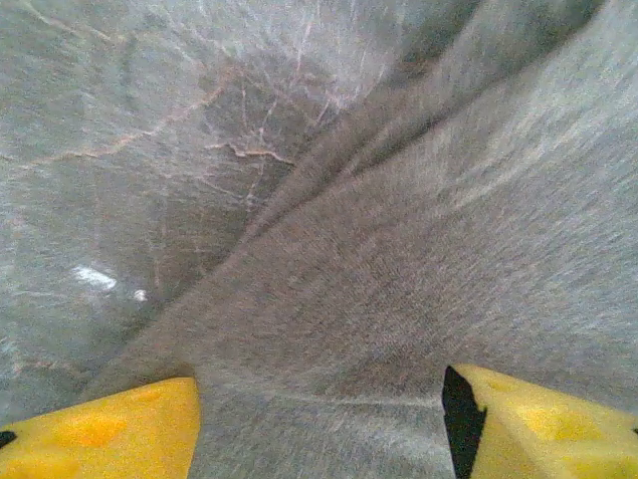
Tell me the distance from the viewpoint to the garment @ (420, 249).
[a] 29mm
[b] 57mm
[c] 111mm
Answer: [c] 111mm
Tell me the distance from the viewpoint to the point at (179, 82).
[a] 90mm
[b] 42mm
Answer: [a] 90mm
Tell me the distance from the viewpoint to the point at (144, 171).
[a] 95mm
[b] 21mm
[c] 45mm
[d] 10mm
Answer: [a] 95mm
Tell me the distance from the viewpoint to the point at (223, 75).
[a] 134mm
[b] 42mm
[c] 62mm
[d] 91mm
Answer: [d] 91mm
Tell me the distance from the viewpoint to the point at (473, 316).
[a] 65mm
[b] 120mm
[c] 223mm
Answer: [b] 120mm
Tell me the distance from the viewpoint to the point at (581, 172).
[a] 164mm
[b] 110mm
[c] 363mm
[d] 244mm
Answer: [b] 110mm
